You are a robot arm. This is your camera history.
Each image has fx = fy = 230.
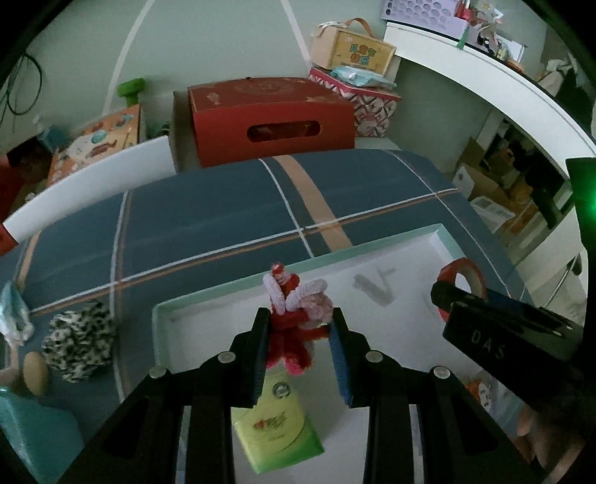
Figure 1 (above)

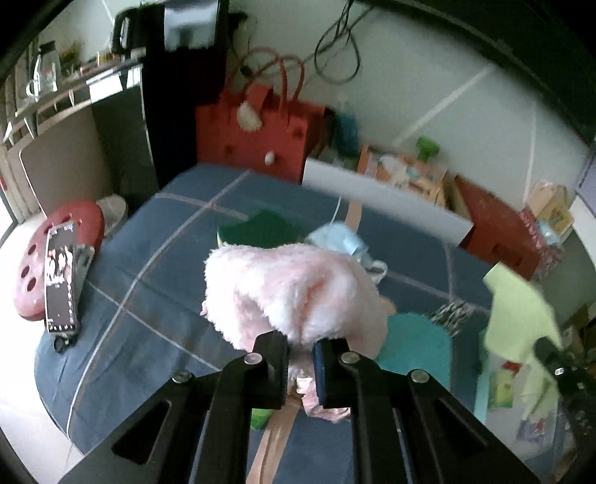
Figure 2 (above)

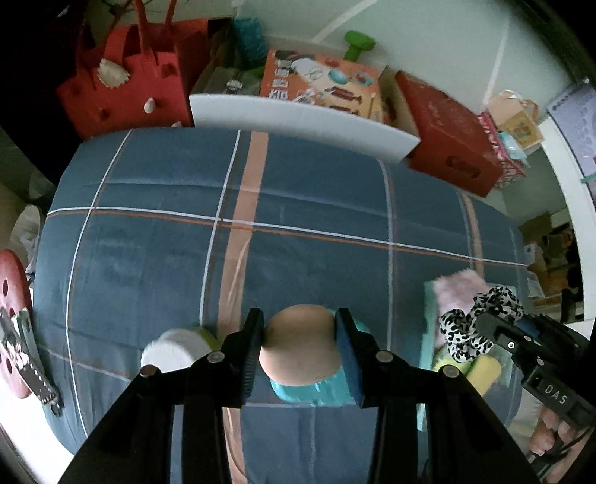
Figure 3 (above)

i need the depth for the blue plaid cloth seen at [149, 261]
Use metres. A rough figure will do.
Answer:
0.23 m
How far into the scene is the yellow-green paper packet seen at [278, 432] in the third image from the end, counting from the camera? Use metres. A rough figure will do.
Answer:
0.11 m
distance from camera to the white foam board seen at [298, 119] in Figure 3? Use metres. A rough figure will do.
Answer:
0.32 m
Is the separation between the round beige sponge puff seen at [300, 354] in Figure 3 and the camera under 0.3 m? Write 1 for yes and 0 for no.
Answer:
1
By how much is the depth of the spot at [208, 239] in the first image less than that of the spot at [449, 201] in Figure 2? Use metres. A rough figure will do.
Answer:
0.34 m
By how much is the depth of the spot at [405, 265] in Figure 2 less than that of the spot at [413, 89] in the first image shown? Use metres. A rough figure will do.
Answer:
0.32 m
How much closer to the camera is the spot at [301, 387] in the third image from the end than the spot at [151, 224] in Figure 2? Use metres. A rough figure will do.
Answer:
0.17 m
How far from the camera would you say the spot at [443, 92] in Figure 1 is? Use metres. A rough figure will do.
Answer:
0.70 m
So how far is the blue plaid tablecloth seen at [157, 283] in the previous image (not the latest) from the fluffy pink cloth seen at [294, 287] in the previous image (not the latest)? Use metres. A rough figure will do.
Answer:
0.25 m
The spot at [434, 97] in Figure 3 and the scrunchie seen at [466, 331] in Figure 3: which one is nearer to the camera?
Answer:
The scrunchie seen at [466, 331] in Figure 3
